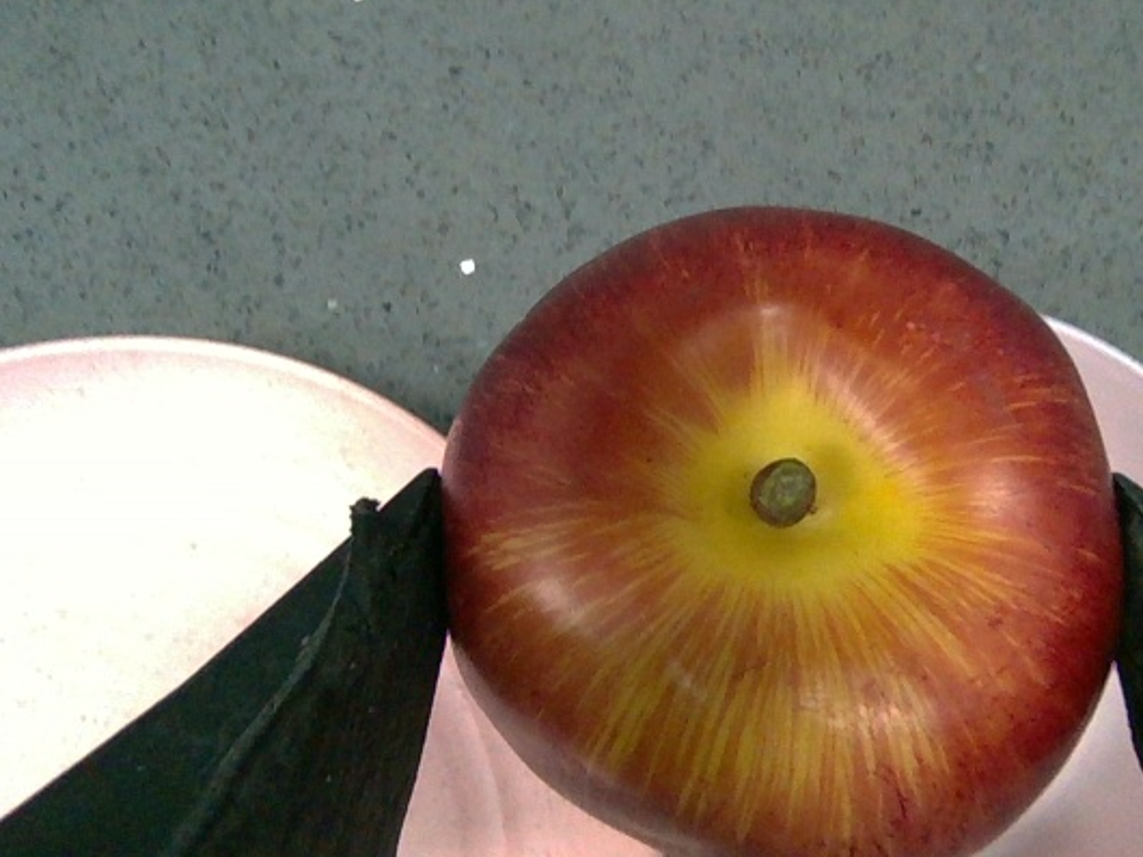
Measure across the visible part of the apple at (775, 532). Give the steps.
True span: about 6.7 cm
Endpoints: (447, 532), (1118, 532)
Span in the image = 1118 - 447 = 671 px
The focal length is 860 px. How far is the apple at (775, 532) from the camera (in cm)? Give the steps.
Depth = focal length * true span / span in the image = 860 * 6.7 / 671 = 8.6 cm
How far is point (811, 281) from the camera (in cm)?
8.6
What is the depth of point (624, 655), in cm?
7.7
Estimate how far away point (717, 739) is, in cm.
7.4
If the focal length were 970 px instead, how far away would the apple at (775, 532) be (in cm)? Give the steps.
Depth = focal length * true span / span in the image = 970 * 6.7 / 671 = 9.7 cm
